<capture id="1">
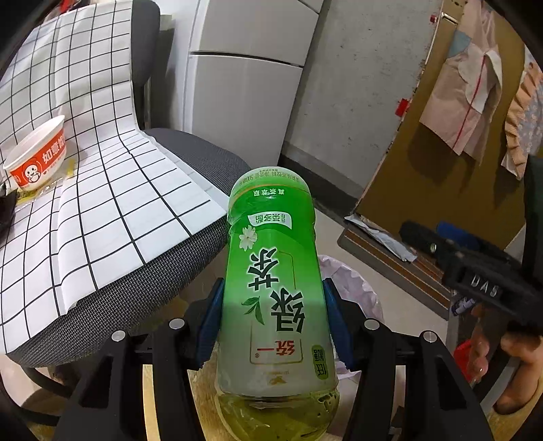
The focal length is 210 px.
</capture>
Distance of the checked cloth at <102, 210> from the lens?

16.4 centimeters

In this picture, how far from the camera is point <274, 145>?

84.9 centimeters

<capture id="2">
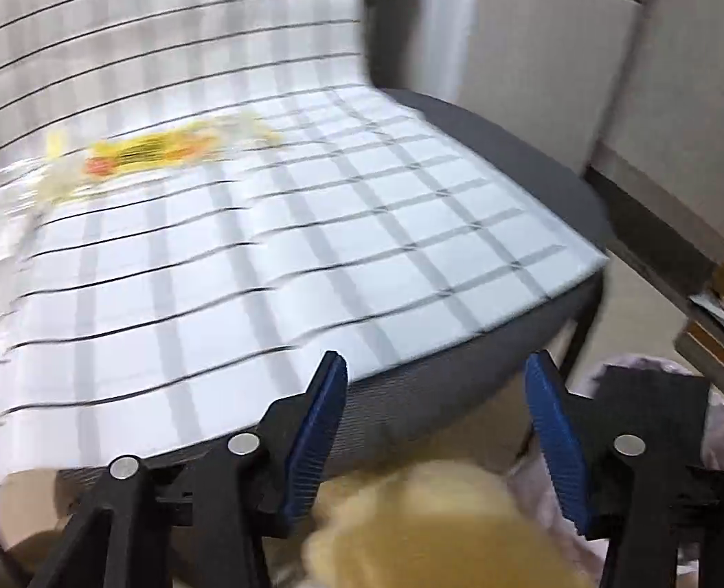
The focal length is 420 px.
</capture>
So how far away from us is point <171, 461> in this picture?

14.7 centimeters

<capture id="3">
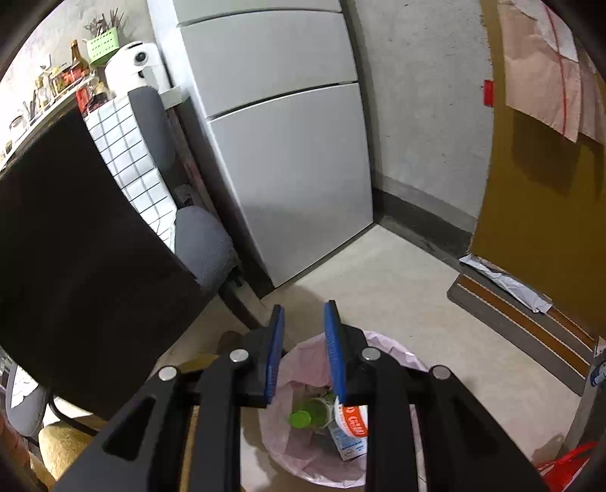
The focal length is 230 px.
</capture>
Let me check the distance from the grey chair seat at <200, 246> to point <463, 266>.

83.6 centimeters

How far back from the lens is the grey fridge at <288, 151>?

58.7 centimeters

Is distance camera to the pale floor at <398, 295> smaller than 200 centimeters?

yep

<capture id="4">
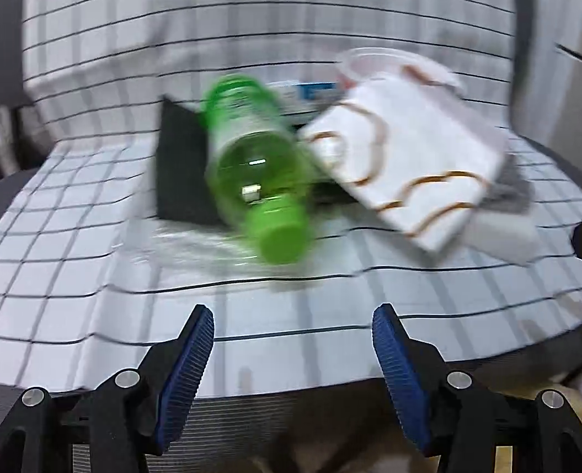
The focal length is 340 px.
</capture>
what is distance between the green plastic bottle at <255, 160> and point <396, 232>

11.7 centimeters

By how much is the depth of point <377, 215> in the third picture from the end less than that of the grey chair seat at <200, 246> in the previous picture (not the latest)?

4.6 centimeters

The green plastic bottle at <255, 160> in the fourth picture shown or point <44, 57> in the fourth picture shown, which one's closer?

the green plastic bottle at <255, 160> in the fourth picture shown

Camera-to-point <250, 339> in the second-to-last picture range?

8.9 centimeters

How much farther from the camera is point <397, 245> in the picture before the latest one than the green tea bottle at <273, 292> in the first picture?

78.4 centimeters

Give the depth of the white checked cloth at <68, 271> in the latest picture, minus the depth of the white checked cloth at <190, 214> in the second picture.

-3.8 centimeters

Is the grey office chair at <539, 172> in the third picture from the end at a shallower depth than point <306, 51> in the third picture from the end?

yep

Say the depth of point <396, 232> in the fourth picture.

24.3 centimeters

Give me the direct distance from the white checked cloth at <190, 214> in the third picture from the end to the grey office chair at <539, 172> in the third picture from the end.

25.7 centimeters

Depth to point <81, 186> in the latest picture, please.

31.0 centimeters

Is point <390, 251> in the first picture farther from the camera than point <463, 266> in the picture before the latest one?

yep

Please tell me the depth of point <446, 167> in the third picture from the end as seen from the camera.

29.9 centimeters

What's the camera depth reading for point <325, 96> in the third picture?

55.8 centimeters

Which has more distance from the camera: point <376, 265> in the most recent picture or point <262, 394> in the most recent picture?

point <376, 265> in the most recent picture

